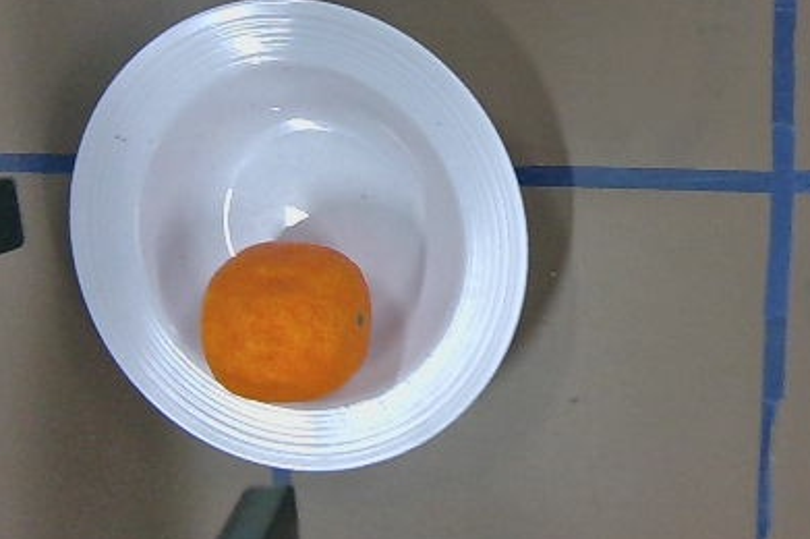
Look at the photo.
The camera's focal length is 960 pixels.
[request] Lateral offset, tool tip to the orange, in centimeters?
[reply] 11.1 cm left
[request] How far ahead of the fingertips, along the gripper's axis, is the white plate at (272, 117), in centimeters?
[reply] 30.6 cm
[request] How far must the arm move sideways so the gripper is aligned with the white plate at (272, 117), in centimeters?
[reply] 12.9 cm left
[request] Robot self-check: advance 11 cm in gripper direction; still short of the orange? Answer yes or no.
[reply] yes
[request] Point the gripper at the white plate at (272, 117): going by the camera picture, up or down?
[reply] up
